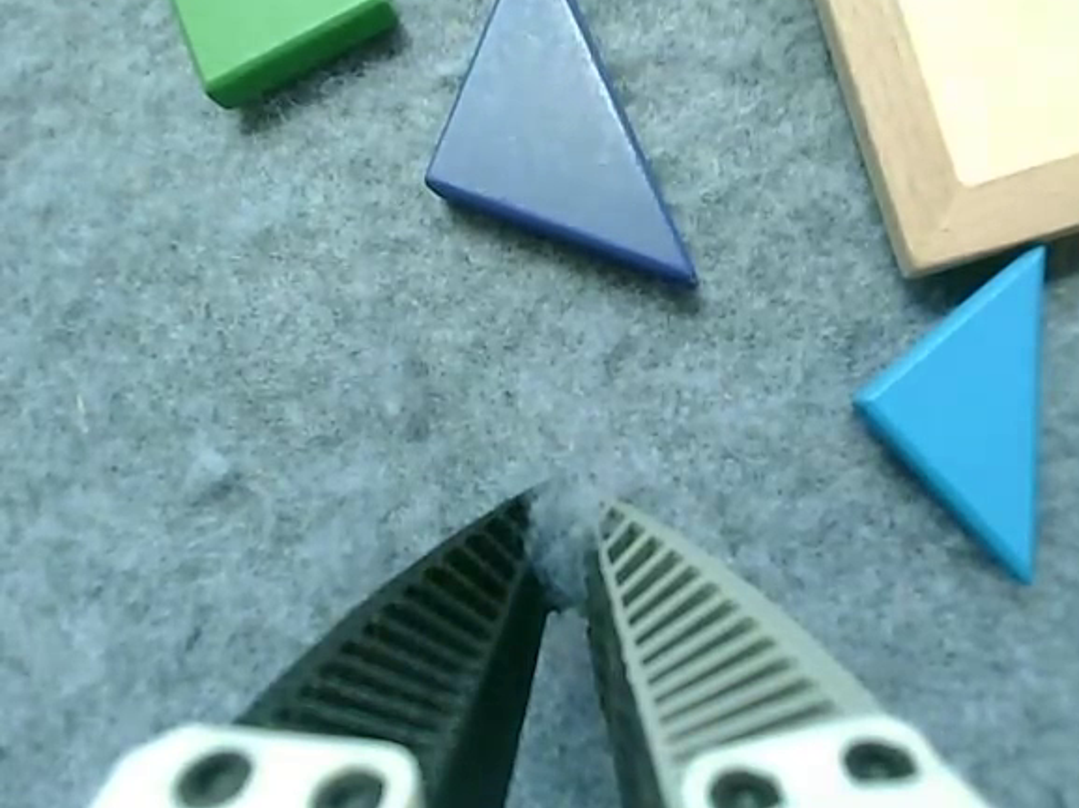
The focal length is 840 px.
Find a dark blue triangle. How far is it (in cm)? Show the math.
Pixel: (552, 135)
Endpoints: (430, 187), (618, 103)
Span in pixels = √((618 − 430)² + (187 − 103)²) = 206 px
Real span ≈ 3.2 cm
Depth = focal length × real span ÷ span in pixels = 840 × 3.2 ÷ 206 = 13.0 cm
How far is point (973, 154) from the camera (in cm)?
12.1
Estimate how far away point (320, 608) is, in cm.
13.9
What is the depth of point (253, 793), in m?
0.070
